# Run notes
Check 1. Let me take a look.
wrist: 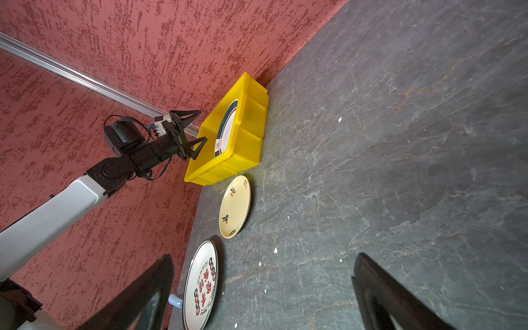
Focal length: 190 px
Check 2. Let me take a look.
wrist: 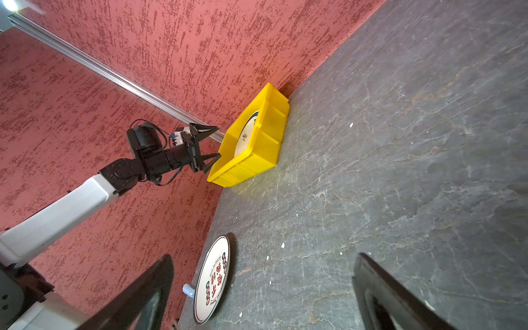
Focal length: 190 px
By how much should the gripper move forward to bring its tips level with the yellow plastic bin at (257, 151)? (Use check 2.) 14.7 inches
